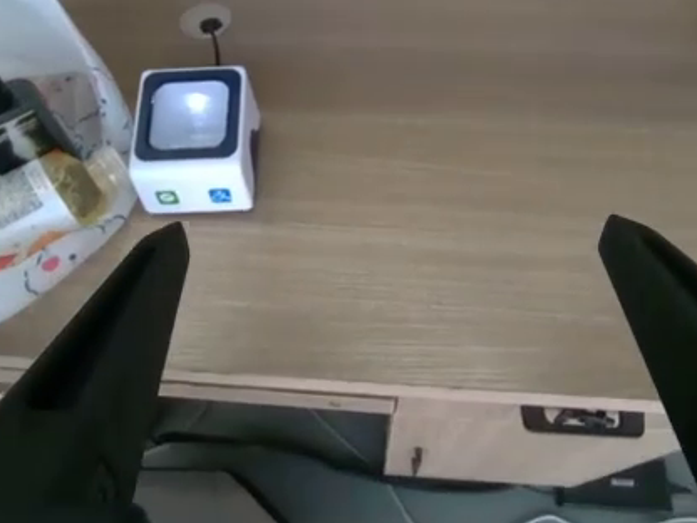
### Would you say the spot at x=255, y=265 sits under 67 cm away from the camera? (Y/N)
Y.

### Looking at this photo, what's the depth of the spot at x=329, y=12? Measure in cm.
60.0 cm.

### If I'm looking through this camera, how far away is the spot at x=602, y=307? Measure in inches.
16.9 in.

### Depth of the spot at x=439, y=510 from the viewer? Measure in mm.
1009 mm.

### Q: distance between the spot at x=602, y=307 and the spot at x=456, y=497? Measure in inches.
28.2 in.

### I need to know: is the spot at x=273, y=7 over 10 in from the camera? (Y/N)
Y.

